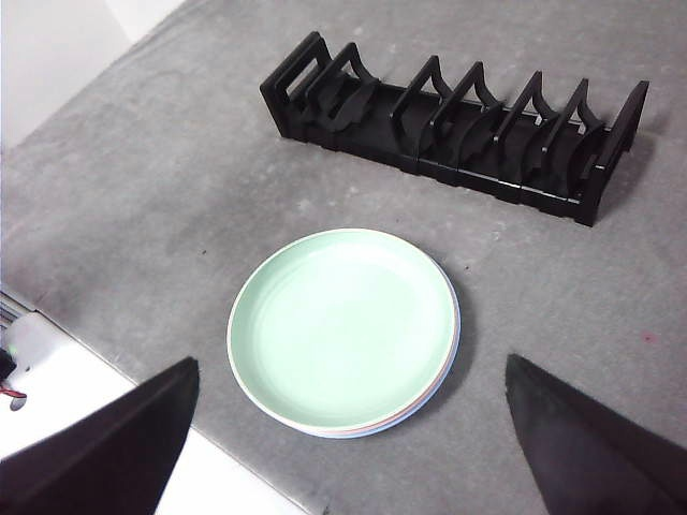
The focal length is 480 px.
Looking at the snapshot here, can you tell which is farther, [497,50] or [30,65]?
[30,65]

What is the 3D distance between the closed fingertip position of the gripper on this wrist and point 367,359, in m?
0.312

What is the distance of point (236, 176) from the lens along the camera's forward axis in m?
0.627

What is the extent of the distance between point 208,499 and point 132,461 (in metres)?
0.358

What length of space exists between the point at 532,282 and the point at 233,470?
31.0 cm

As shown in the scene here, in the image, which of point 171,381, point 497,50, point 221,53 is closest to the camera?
point 171,381

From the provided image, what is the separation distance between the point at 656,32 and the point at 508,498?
568 mm

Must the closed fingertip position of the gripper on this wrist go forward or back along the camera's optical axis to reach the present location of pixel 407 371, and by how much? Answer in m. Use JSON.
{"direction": "forward", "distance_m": 0.289}

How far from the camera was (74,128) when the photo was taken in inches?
31.17

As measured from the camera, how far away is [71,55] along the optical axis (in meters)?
1.438

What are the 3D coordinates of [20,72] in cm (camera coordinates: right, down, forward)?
(-92.0, -51.1, 134.4)

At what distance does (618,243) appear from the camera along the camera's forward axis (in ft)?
1.457

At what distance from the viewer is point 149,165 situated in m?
0.684

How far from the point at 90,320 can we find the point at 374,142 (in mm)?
382

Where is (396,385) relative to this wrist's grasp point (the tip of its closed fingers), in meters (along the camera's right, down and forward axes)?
(0.037, 0.080, 0.284)

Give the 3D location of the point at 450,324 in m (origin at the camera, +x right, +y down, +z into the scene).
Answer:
(0.084, 0.059, 0.414)

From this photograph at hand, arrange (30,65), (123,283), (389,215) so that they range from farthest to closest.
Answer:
(30,65) > (123,283) > (389,215)

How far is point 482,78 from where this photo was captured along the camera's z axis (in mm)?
527

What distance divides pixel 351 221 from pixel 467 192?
0.423 feet

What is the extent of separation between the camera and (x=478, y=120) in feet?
1.761

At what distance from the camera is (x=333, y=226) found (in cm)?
53.9

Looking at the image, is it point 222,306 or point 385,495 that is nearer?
point 385,495

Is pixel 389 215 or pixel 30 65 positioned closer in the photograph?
pixel 389 215

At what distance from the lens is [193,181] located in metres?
0.642

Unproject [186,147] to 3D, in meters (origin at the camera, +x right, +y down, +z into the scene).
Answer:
(-0.235, -0.154, 0.688)

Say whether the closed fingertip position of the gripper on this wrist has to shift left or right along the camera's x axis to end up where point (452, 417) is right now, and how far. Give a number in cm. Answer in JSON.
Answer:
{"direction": "right", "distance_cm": 8.0}

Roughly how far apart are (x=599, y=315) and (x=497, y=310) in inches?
3.22
